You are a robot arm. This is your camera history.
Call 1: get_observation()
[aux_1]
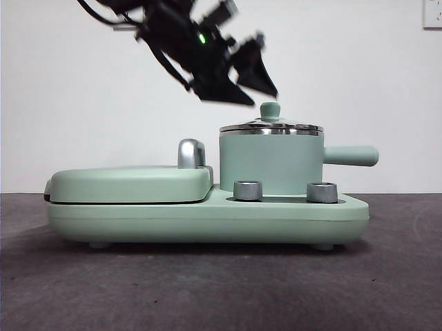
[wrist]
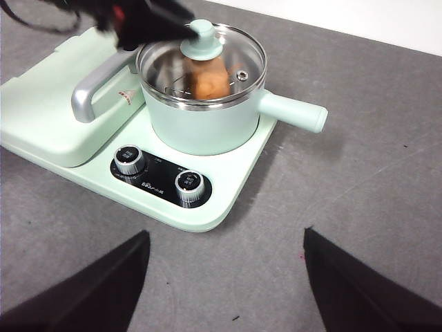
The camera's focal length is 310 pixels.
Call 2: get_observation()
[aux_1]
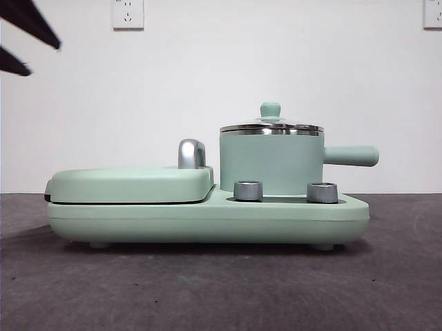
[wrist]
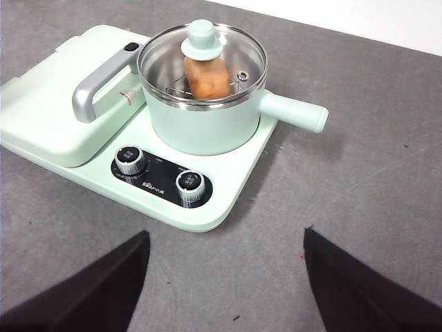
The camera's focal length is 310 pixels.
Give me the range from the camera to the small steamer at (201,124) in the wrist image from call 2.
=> 14.1 in
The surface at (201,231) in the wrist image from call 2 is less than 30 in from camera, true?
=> yes
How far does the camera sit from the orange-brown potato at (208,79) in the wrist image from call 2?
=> 14.6 in
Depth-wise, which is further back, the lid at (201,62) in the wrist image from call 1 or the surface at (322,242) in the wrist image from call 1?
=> the lid at (201,62) in the wrist image from call 1
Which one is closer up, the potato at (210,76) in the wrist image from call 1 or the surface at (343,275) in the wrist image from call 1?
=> the surface at (343,275) in the wrist image from call 1
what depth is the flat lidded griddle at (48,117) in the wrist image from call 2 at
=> 15.4 in
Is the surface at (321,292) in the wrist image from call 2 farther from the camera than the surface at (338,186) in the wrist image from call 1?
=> no
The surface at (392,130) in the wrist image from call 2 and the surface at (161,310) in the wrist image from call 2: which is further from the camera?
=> the surface at (392,130) in the wrist image from call 2
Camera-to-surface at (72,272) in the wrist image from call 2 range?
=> 14.3 in
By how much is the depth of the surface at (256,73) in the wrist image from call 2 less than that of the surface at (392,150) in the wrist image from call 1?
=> 4.2 in
